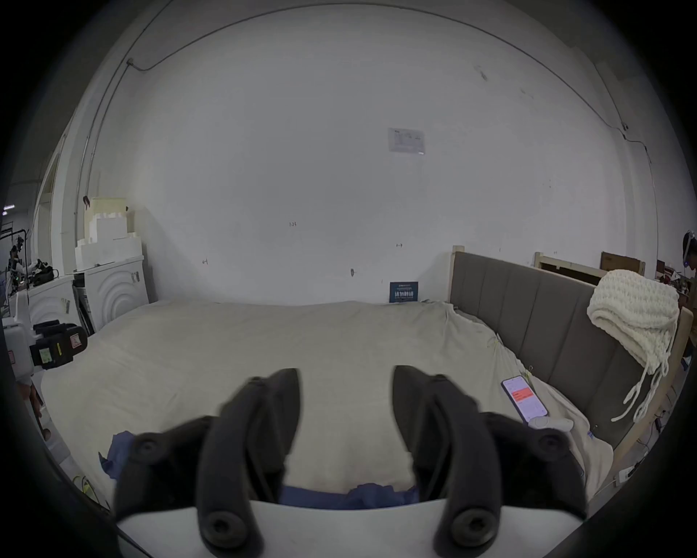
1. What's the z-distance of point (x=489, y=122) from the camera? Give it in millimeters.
944 millimeters
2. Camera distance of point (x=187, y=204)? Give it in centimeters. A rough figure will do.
107 centimeters
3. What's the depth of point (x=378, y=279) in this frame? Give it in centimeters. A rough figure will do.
120 centimeters
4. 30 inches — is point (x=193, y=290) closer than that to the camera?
no
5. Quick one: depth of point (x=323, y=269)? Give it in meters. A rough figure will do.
1.18 meters
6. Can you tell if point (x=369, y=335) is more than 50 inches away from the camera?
no
